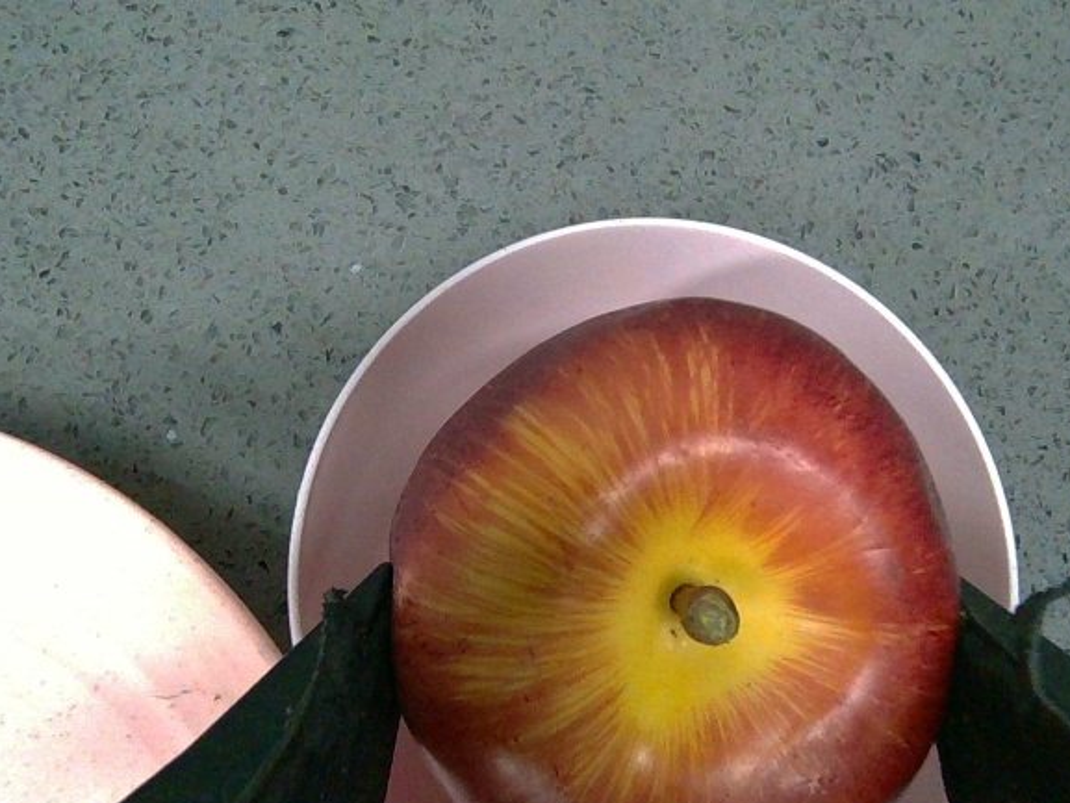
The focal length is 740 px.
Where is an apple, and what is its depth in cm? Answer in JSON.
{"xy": [674, 612], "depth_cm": 8.2}
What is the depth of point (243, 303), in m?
0.17
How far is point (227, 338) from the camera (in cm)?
16.4
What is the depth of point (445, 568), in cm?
8.3
